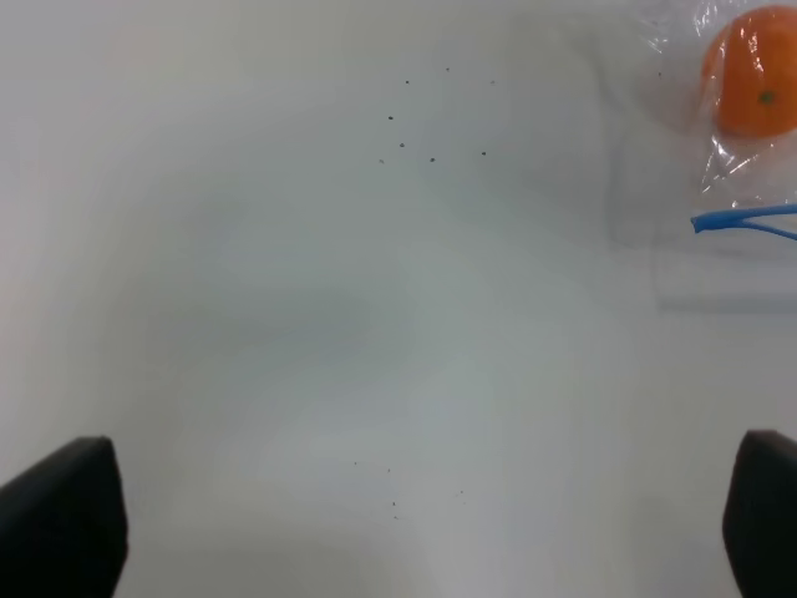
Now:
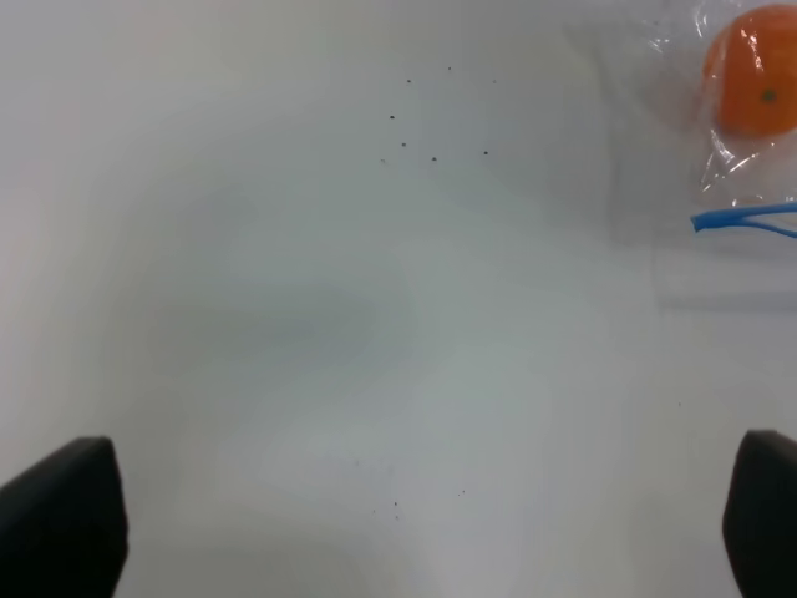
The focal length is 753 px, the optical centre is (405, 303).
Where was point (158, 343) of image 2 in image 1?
[157, 344]
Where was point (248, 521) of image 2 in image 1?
[246, 523]
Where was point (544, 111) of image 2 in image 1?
[543, 112]
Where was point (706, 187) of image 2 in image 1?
[706, 188]
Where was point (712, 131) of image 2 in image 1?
[712, 132]
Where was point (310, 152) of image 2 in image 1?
[309, 153]
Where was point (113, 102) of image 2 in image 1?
[112, 103]
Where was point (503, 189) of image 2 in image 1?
[502, 191]
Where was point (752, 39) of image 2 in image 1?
[752, 40]
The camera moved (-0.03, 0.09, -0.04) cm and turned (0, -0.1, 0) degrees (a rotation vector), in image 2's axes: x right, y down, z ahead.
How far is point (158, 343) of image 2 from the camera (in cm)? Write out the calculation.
Match in image 1: (157, 344)
Lens distortion: small
Without the rotation = (157, 344) rotated by (0, 0.1, 0) degrees = (158, 344)
Disparity in y = 344 - 343 = 1 px, too small to triangulate
Depth by eye ≈ 42.2 cm
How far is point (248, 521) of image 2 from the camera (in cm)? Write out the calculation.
Match in image 1: (246, 523)
Lens distortion: small
Without the rotation = (246, 523) rotated by (0, 0.1, 0) degrees = (247, 523)
Disparity in y = 523 - 521 = 2 px, too small to triangulate
Depth by eye ≈ 37.0 cm
